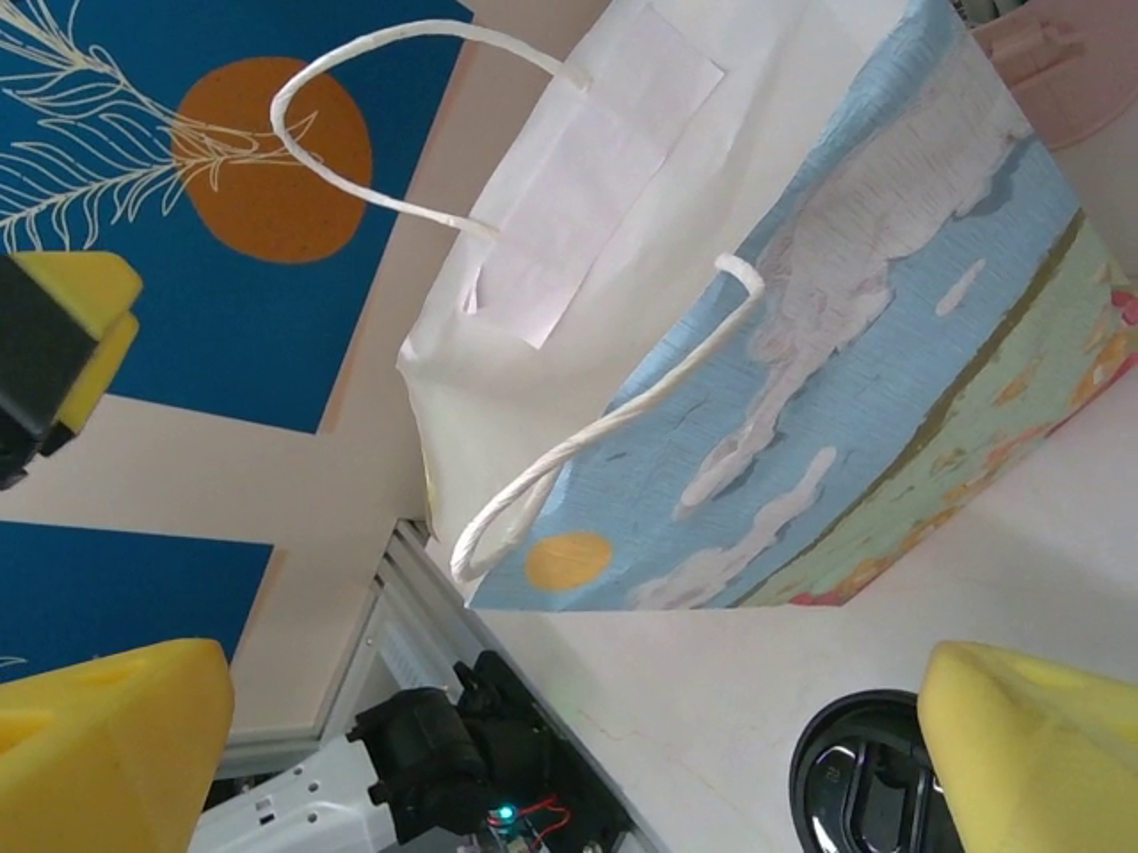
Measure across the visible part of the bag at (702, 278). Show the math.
Real size ~ 22.2 cm
Endpoints: (411, 394), (1039, 146)
Size in pixels = sqrt((1039 - 411)**2 + (394 - 146)**2) = 675 px
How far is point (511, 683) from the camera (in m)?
0.584
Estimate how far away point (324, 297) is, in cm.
62.5
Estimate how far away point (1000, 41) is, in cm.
30.5
